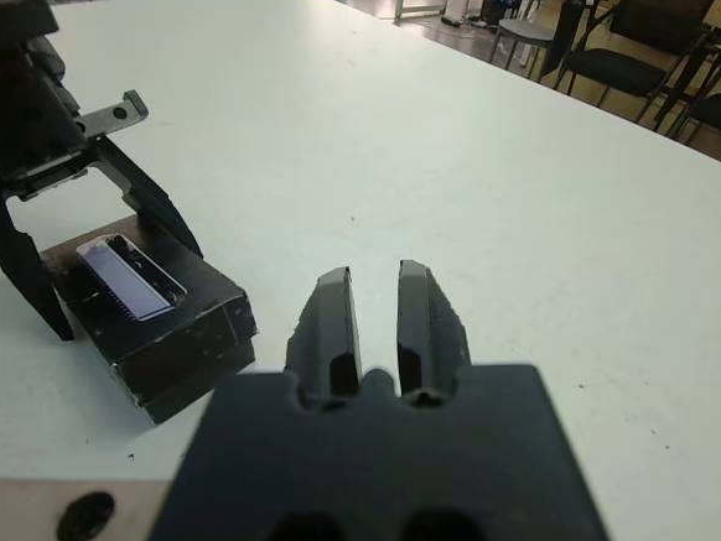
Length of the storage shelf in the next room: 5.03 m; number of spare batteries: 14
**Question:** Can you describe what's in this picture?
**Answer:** A dark gripper points out over a white tabletop, while another black gripper on the left is around a dark box with a picture on its top, and some chairs stand in the background.

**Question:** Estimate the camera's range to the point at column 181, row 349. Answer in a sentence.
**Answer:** The camera is 6.1 inches from the point at column 181, row 349.

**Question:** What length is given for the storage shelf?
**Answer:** 5.03 m

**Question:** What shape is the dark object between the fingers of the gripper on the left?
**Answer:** It's a rectangular box.

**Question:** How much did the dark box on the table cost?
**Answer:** I can't tell its price from the photo.

